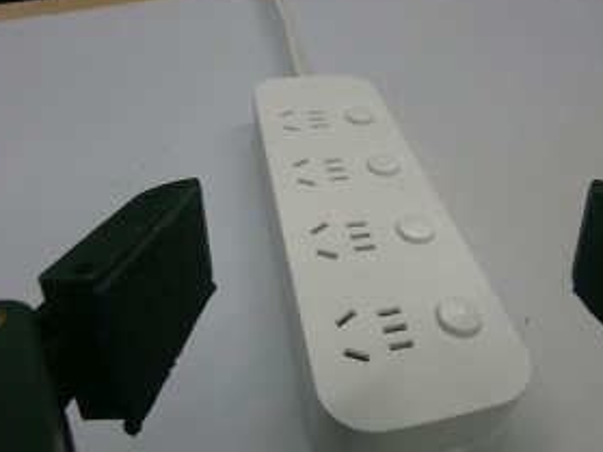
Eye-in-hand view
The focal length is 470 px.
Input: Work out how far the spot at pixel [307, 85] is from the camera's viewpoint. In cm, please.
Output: 27 centimeters.
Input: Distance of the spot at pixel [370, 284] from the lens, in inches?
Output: 6 inches.
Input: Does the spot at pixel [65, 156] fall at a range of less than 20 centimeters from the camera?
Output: No.
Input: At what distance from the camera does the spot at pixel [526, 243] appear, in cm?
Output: 22 centimeters.
